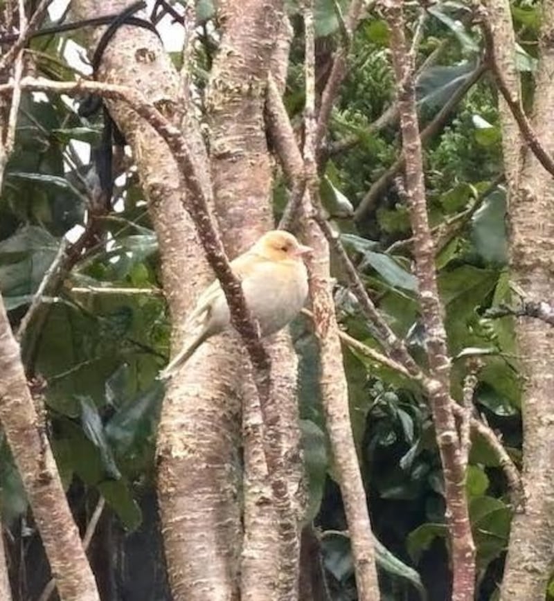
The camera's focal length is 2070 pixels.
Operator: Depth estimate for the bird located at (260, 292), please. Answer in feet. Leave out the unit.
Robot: 4.9
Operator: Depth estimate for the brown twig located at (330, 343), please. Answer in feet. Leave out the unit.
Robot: 4.6
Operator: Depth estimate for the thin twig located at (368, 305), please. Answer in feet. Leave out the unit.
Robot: 4.4
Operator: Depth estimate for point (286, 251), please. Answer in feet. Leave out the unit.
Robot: 5.0
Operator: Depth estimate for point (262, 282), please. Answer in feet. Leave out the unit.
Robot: 4.9
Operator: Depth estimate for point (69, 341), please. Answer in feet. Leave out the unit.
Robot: 6.4
